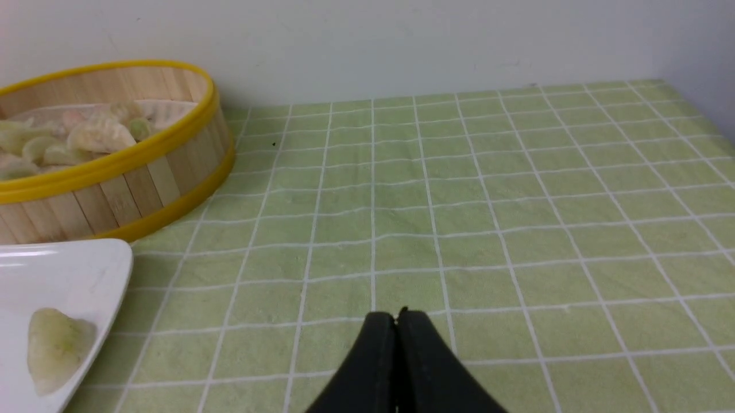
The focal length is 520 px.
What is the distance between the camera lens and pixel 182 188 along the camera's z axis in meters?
0.431

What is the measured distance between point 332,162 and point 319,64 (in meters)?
0.152

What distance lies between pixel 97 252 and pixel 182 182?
0.087 m

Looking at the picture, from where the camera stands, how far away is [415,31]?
0.561 metres

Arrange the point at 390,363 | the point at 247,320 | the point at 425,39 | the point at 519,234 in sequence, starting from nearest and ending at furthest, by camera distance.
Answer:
the point at 390,363 → the point at 247,320 → the point at 519,234 → the point at 425,39

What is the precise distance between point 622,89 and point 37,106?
2.043 feet

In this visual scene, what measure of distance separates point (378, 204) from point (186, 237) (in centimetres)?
15.4

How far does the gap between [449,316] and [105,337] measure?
0.675 ft

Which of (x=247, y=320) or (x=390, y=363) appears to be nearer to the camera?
(x=390, y=363)

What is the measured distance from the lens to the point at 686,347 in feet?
0.945

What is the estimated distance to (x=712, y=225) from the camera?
37.1 centimetres

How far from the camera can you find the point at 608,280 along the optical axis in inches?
13.16

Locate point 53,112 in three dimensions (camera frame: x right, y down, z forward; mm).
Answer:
(-345, -110, 554)

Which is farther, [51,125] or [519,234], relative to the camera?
[51,125]

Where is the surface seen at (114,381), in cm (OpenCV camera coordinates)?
(-15.4, 9.7, 30.5)

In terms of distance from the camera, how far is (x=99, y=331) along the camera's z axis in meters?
0.316

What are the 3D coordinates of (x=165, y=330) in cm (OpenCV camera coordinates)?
(-13.6, 7.3, 33.3)

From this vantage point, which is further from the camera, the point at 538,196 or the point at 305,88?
the point at 305,88

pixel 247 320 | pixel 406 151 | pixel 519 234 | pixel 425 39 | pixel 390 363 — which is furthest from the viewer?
pixel 425 39

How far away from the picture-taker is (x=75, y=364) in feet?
0.979

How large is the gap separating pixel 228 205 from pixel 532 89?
14.03 inches

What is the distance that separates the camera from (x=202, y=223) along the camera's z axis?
42.4cm

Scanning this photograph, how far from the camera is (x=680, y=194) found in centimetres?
40.3
